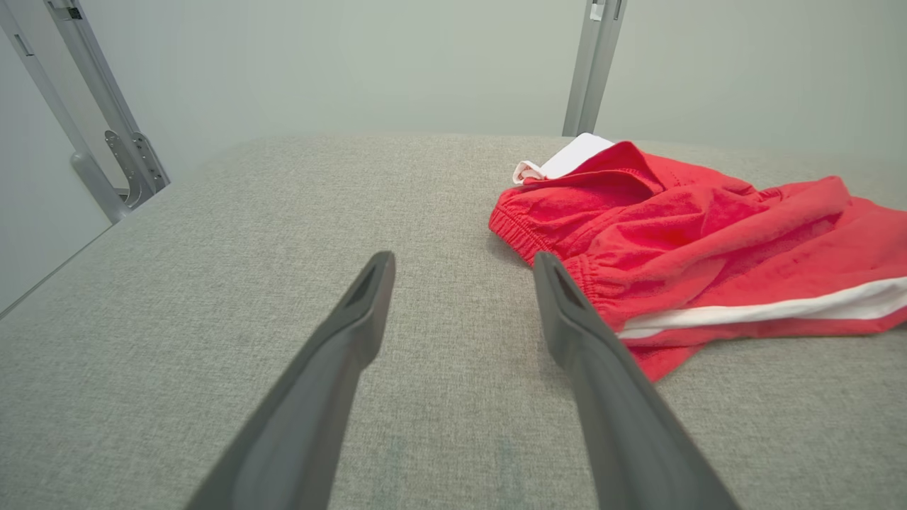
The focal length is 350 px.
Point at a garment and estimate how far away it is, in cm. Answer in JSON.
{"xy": [706, 259], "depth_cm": 17.8}
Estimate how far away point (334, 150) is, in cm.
39.0
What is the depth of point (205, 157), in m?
0.816
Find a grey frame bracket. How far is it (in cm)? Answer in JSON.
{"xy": [603, 18], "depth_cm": 61.6}
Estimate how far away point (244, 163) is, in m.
0.373
